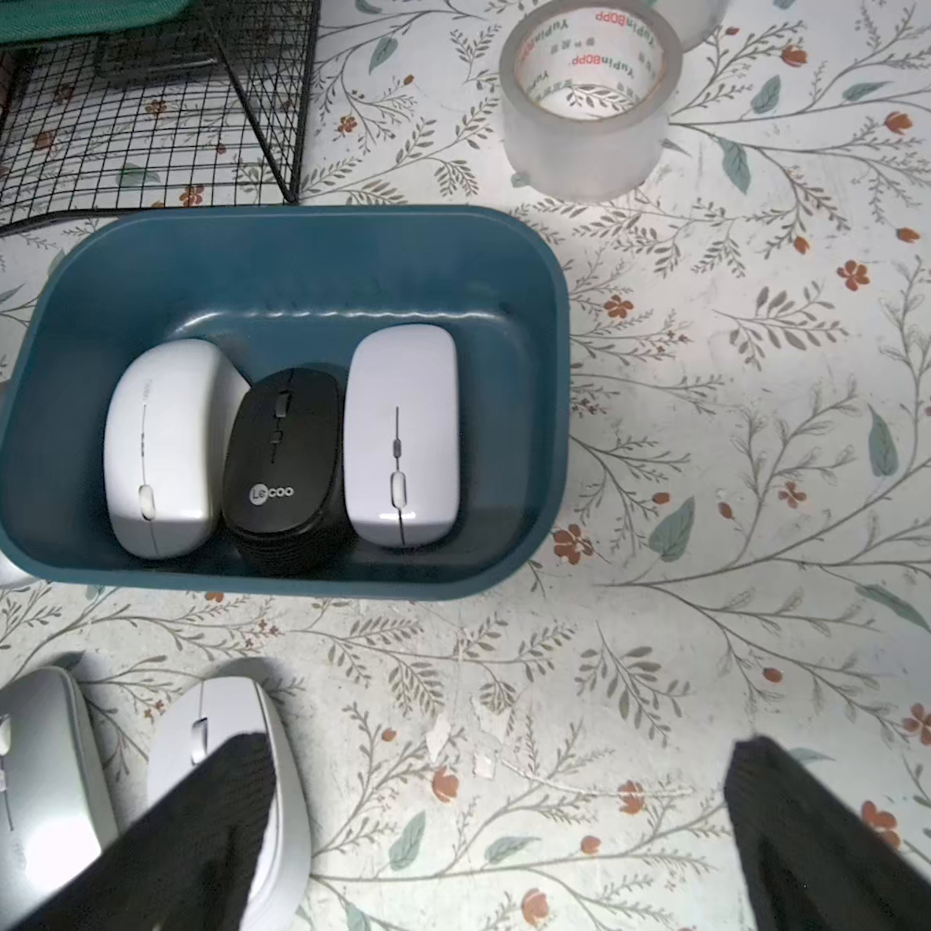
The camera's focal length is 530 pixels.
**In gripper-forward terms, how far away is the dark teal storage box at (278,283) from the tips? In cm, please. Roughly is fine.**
The dark teal storage box at (278,283) is 23 cm ahead.

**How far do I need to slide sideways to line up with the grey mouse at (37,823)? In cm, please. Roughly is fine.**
Roughly 20 cm to the left for the grey mouse at (37,823).

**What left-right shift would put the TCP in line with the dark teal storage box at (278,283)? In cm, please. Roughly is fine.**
13 cm to the left.

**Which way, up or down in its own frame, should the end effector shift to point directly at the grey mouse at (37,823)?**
To aim directly at the grey mouse at (37,823), the end effector must shift, in its own frame, down.

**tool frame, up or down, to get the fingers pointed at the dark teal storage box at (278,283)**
To aim directly at the dark teal storage box at (278,283), the end effector must shift, in its own frame, up.

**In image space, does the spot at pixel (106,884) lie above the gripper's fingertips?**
No.

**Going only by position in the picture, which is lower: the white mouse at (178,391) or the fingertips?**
In the picture, the fingertips appear lower than the white mouse at (178,391).

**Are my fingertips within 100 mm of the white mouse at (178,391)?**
no

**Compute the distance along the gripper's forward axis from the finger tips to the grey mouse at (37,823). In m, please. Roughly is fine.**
Roughly 0.07 m ahead of the tips.

